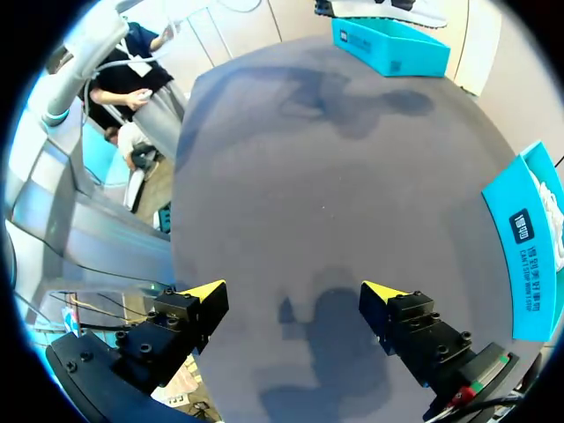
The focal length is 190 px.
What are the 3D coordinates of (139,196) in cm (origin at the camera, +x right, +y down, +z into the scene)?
(-180.4, -23.3, 160.0)

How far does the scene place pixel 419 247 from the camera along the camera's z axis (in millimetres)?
235

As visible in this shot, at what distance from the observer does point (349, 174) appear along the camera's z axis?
0.980 ft

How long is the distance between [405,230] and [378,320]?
209 millimetres

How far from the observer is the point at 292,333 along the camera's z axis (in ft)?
0.767

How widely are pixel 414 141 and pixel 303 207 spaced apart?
0.873 ft

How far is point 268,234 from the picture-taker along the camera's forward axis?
0.959ft

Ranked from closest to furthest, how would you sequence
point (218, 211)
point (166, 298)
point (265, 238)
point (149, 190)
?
point (166, 298)
point (265, 238)
point (218, 211)
point (149, 190)

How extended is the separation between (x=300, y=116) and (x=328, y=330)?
0.410 metres

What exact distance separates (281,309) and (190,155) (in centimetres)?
41.7

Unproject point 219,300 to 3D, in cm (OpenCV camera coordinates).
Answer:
(-4.6, 5.1, 9.9)

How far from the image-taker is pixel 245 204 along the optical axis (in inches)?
12.57

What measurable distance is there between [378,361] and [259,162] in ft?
1.324

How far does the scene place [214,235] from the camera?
31.2 cm

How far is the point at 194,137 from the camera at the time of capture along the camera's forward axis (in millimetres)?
434

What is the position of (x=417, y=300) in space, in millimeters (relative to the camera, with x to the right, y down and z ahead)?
(61, 42, 71)

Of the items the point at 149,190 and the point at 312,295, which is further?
the point at 149,190

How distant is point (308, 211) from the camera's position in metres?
0.291

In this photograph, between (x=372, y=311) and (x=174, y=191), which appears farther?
(x=174, y=191)

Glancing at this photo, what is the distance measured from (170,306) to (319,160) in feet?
1.012

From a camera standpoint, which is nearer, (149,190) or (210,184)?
(210,184)

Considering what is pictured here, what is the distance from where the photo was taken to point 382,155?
29.8cm

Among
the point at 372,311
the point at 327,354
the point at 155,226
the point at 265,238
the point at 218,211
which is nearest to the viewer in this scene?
the point at 372,311
